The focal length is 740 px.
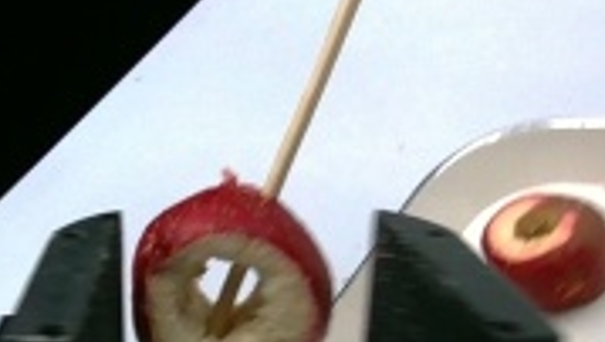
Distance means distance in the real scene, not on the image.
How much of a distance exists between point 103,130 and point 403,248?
1.278 feet

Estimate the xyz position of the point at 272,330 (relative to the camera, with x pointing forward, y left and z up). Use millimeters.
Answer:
(82, 4, -18)

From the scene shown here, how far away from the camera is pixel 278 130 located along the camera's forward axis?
13.24 inches

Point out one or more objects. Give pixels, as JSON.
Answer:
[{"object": "wooden skewer", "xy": [339, 32]}]

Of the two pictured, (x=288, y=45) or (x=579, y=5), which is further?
(x=288, y=45)

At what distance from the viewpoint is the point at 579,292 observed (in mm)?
178

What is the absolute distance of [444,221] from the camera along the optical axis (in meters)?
0.220

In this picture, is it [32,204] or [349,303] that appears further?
[32,204]

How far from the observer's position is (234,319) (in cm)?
8.3

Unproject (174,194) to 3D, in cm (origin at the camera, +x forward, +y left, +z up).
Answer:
(34.1, 6.1, -1.1)

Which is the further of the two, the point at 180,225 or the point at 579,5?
the point at 579,5

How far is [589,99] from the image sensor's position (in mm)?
246

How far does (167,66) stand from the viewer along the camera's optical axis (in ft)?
1.586

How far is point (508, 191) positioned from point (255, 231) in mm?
154

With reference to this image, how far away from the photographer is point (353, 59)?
35.2 cm

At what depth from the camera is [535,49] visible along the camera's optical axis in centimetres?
28.2

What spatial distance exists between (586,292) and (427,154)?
9.6cm

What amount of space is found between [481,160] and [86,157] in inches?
11.14
